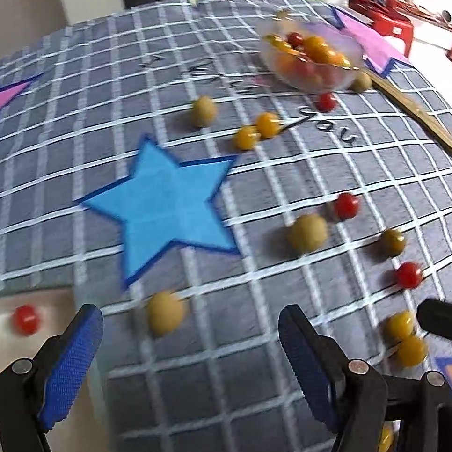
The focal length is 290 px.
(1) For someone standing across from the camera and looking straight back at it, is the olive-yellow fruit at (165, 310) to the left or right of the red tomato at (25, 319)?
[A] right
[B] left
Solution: B
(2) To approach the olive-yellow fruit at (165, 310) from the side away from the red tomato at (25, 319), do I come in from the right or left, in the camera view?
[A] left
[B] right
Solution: B
